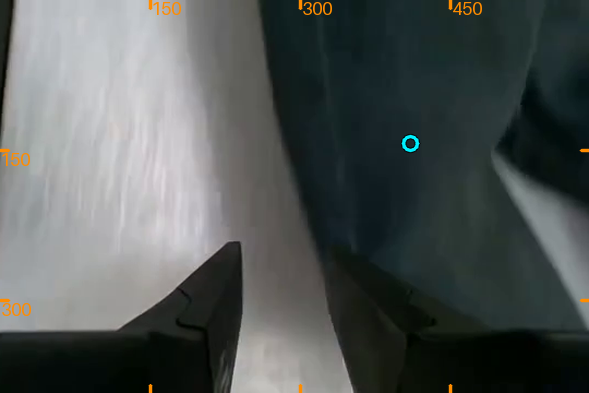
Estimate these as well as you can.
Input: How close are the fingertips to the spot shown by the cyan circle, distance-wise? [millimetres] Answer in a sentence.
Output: The spot shown by the cyan circle is located 98 mm from the end effector's fingertips.
